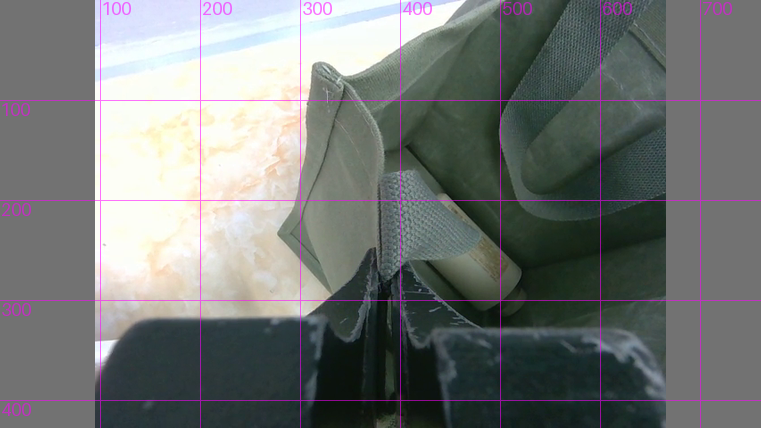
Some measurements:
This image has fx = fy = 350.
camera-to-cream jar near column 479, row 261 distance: 38.3 cm
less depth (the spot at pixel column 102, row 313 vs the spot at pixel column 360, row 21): the spot at pixel column 102, row 313
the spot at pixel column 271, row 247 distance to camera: 38.4 cm
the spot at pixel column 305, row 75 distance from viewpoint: 45.8 cm
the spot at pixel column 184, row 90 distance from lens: 41.2 cm
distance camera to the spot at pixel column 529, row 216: 36.6 cm
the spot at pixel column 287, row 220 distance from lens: 38.6 cm
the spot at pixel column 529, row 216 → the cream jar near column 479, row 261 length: 7.0 cm
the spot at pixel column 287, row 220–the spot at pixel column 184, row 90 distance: 20.6 cm
